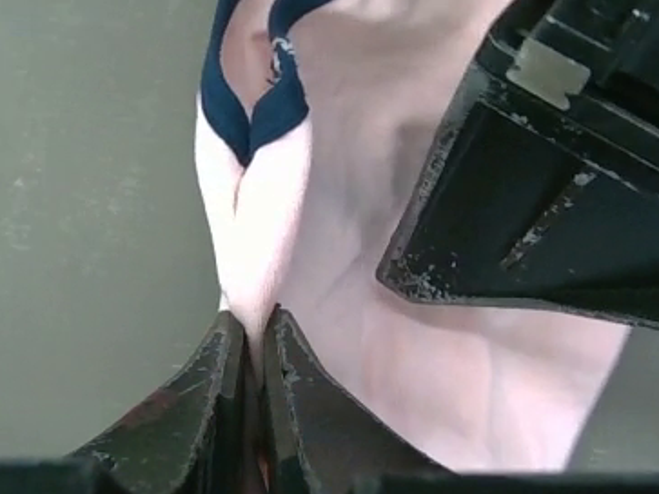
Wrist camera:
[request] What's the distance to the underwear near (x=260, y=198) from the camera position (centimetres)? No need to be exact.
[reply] Roughly 14 centimetres
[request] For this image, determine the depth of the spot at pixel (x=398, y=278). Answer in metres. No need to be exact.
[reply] Roughly 0.18 metres
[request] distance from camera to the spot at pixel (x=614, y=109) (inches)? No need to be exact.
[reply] Roughly 4 inches
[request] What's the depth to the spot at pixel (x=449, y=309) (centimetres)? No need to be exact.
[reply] Roughly 21 centimetres
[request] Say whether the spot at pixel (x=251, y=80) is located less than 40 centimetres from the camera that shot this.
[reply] Yes
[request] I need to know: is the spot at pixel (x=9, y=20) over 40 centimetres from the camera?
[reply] No
